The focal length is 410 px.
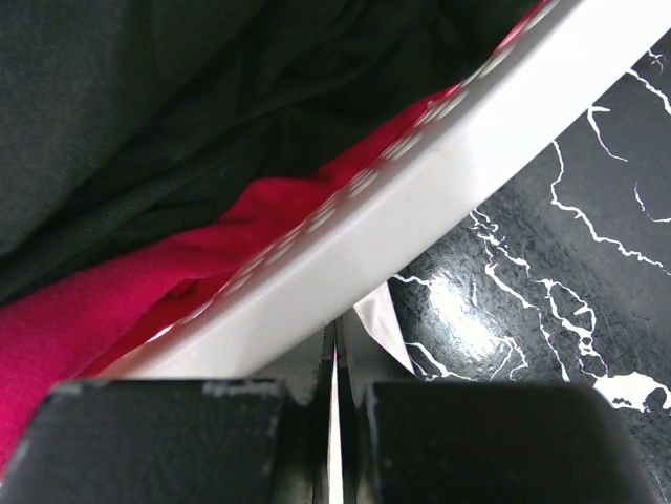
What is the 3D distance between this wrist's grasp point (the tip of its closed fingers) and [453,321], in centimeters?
4.6

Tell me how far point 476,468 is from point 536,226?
13.5 cm

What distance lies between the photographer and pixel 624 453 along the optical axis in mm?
31

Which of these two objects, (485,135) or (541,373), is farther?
(541,373)

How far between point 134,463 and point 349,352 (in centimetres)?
6.8

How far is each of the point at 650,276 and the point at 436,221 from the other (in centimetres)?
12.5

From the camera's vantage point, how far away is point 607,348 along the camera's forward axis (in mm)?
150

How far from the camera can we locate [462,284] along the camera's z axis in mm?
153

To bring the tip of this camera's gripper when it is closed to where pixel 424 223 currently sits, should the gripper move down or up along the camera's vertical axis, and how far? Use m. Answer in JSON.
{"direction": "up", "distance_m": 0.025}

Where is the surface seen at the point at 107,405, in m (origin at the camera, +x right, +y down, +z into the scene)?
(-0.019, 0.012, 0.033)

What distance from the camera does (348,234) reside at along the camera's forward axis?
0.066 metres

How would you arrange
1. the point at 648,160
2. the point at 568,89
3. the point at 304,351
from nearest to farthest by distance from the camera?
1. the point at 568,89
2. the point at 304,351
3. the point at 648,160

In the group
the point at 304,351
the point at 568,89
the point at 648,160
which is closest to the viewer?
the point at 568,89

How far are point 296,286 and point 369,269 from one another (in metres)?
0.012

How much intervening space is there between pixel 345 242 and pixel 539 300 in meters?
0.113

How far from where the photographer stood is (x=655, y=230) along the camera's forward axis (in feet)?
0.469

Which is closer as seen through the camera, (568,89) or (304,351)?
(568,89)

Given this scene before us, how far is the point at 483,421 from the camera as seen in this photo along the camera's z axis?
0.032 meters

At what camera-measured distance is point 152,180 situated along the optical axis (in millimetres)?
81

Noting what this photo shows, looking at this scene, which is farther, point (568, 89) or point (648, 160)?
point (648, 160)

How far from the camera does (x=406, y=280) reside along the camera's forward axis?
0.155m

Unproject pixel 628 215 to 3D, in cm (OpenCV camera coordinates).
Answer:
(10.2, -1.4, 14.3)

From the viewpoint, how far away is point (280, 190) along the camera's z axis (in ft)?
0.357

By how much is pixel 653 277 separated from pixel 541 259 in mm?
40

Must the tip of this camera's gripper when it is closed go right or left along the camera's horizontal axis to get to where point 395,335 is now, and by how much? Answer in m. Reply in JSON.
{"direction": "right", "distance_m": 0.023}

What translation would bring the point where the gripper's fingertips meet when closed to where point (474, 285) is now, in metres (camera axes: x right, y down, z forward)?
(0.052, -0.009, 0.003)

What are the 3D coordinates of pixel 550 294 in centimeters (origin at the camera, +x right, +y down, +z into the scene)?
(7.8, 1.4, 15.0)
